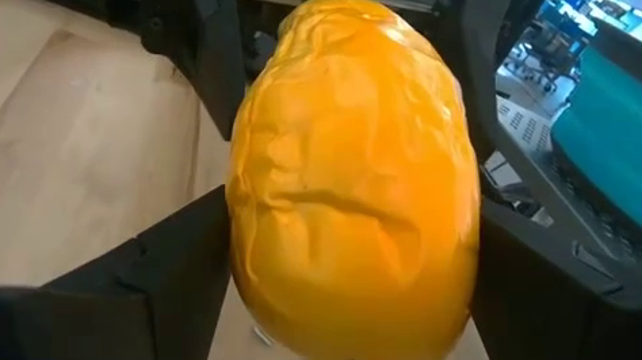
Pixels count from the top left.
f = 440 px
The distance from the fingertips to the yellow oblong fruit is 1.3 inches.
